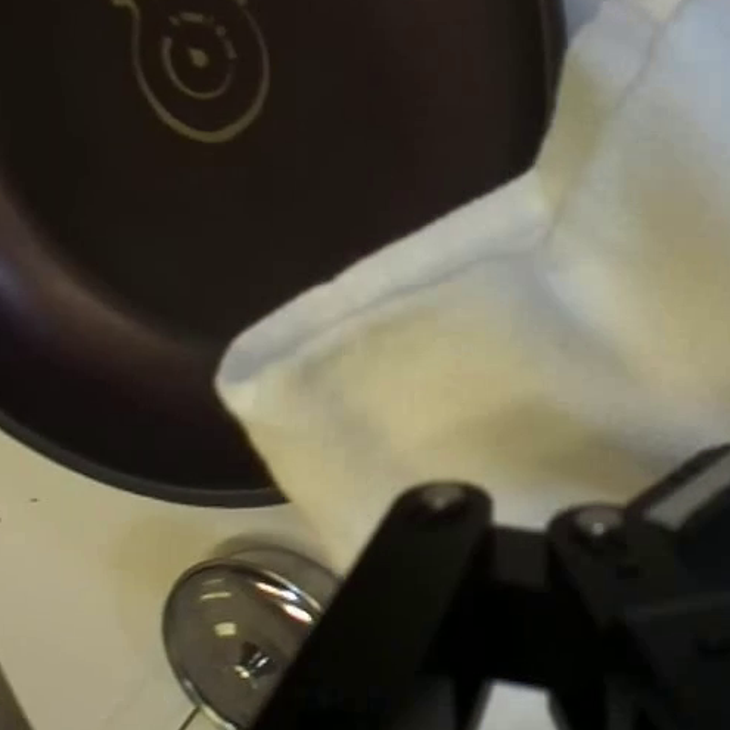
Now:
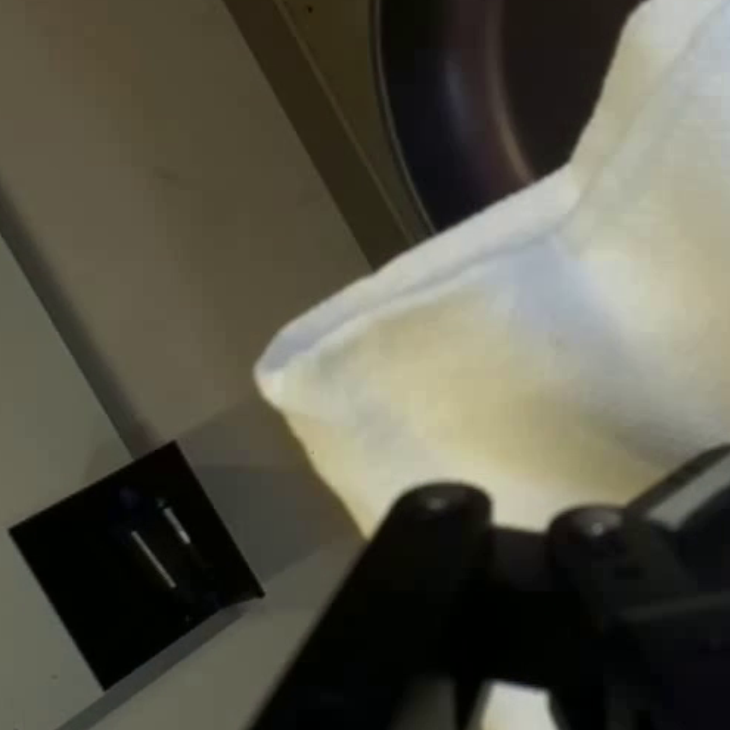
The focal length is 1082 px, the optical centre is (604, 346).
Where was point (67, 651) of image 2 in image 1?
out of view
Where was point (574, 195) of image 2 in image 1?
moved
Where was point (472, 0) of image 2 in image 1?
out of view
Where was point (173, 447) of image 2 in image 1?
out of view
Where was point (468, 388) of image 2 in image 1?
moved
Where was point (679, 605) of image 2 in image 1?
on the gripper
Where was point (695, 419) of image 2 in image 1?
moved
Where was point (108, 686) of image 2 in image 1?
out of view
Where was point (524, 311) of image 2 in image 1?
moved
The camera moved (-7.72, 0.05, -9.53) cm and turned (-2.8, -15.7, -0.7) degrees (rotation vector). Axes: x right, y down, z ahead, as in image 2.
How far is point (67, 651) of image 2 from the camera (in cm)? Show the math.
Match in image 1: out of view, so can't triangulate
Estimated depth ~ 112.2 cm
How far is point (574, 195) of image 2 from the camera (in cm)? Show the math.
Match in image 1: it moved, so can't triangulate
Estimated depth ~ 16.7 cm
